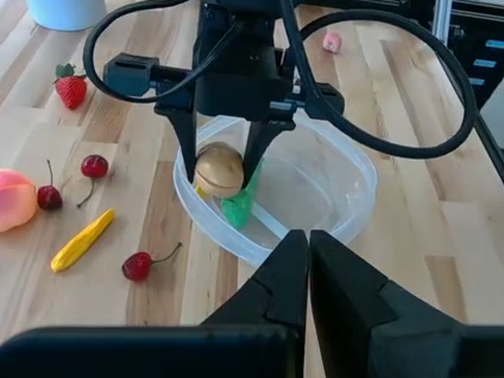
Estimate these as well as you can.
1. If a scanner swept across the photo starting from its left edge, which would it reach first, the strawberry seen at (70, 86) or the tan potato?
the strawberry
2. To keep a tool well away from the tan potato, on which side of the strawberry seen at (70, 86) should it wait, left or right in the image?
left
